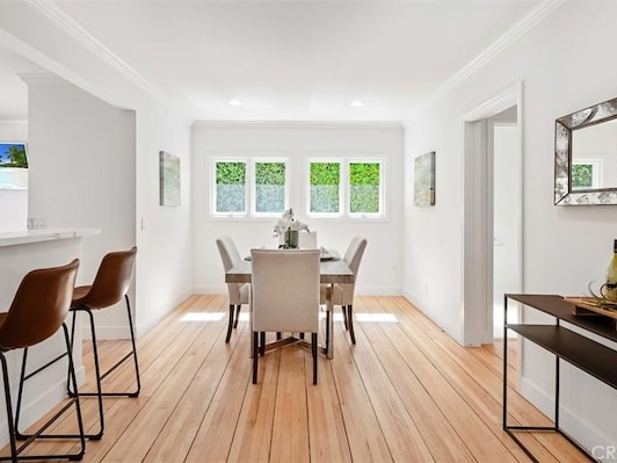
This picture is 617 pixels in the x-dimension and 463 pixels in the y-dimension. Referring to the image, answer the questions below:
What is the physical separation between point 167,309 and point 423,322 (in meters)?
3.00

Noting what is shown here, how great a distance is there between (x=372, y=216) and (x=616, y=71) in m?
4.43

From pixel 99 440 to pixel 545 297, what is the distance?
2.57m

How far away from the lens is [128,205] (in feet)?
13.4

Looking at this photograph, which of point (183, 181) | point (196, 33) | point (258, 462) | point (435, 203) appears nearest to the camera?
point (258, 462)

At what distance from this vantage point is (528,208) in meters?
2.92

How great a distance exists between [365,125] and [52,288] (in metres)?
5.28

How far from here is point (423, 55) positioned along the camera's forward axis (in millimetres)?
3555

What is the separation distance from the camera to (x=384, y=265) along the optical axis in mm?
6440

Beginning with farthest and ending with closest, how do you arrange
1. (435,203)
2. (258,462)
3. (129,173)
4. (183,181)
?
(183,181) > (435,203) > (129,173) > (258,462)

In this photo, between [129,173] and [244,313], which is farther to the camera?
[244,313]

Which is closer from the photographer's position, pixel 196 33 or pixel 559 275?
pixel 559 275

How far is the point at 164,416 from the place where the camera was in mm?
2571

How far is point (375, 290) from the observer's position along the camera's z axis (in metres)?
6.44

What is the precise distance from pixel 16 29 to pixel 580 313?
10.8 feet

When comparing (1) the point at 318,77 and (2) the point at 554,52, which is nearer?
(2) the point at 554,52

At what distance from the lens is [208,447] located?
2231mm

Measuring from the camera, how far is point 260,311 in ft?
10.4

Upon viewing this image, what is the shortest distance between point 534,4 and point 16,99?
17.2ft

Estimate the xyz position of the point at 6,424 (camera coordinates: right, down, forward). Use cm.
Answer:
(-158, 101, 222)

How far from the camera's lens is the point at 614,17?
213 centimetres

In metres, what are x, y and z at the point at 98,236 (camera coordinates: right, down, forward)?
(-2.03, 0.04, 4.11)

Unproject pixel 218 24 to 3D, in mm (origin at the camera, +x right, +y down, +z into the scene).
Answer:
(-620, -1421, 2956)
